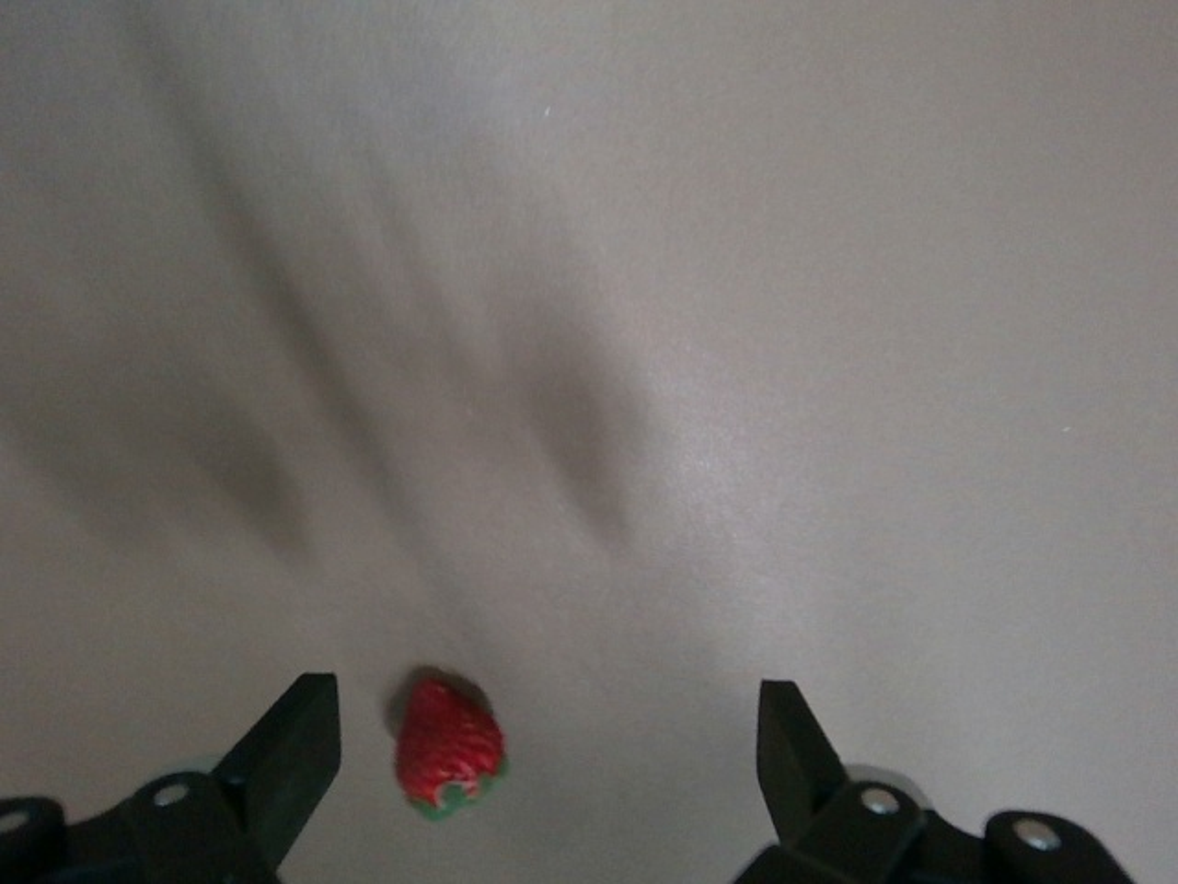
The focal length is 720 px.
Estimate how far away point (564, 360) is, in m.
0.193
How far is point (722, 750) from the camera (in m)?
0.235
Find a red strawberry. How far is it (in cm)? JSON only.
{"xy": [451, 759], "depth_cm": 19.4}
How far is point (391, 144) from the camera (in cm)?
17.3
